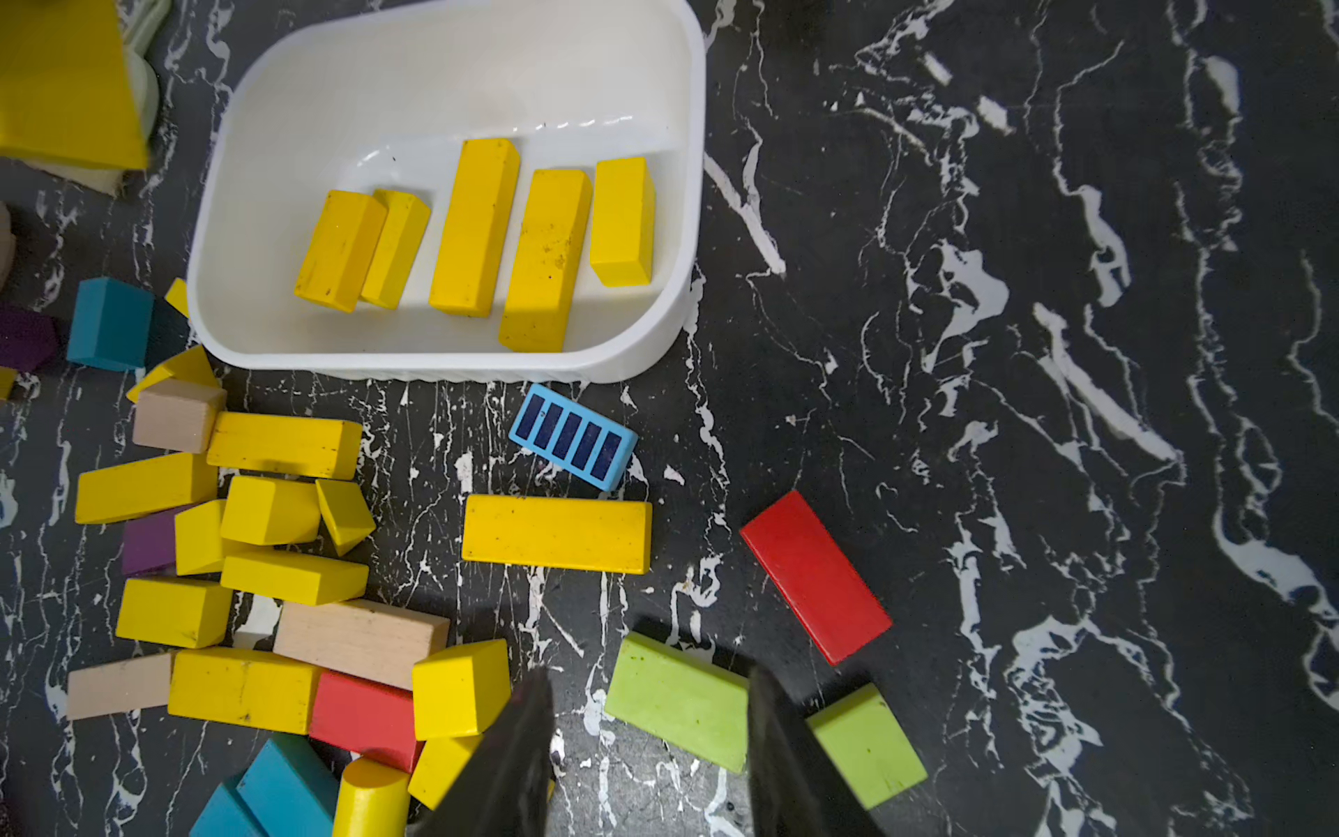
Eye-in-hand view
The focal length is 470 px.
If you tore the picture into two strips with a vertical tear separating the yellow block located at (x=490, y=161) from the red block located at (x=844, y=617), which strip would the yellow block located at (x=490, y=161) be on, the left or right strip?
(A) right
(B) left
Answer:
(B) left
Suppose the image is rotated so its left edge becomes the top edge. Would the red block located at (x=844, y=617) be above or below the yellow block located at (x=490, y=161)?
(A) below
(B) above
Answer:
(A) below
